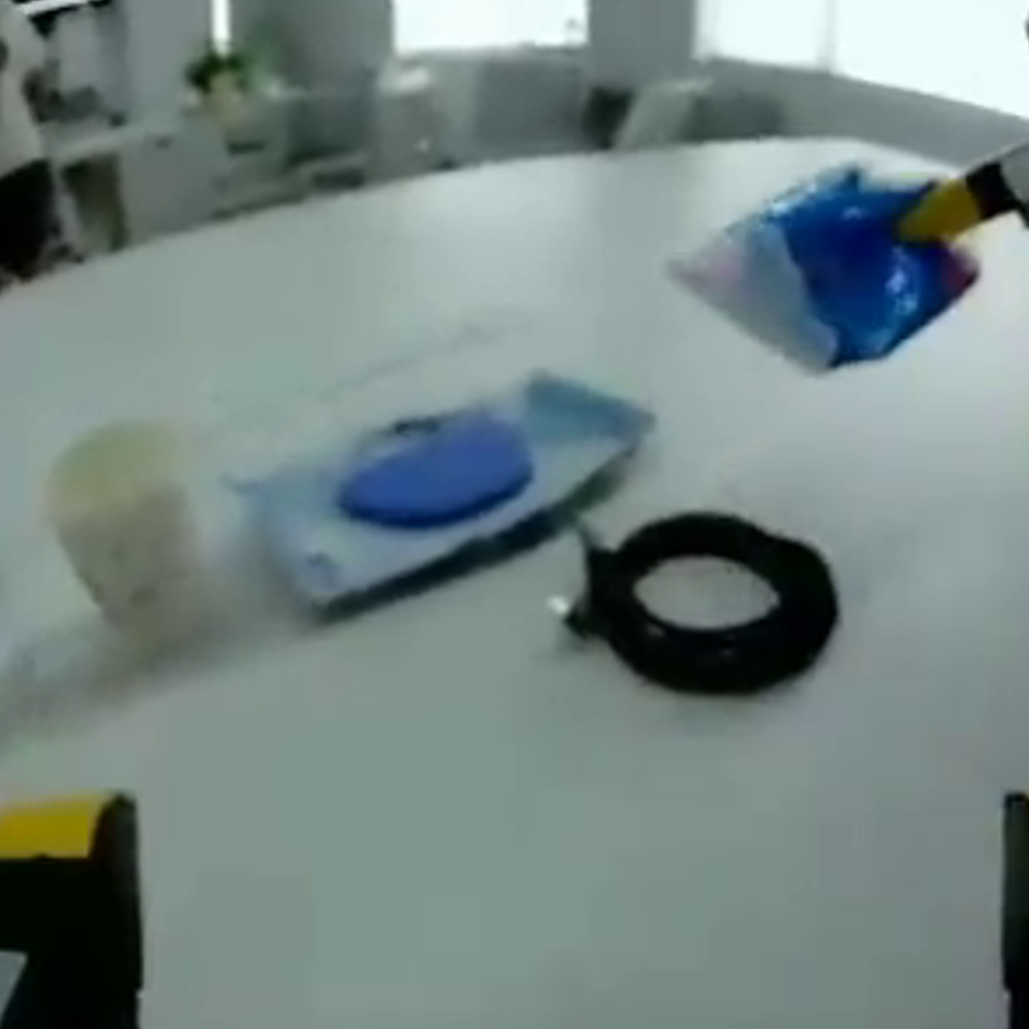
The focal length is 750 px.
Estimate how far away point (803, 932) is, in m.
0.193
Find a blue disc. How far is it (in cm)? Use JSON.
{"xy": [446, 470], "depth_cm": 38.1}
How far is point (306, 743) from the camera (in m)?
0.252
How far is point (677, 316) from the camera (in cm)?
59.9
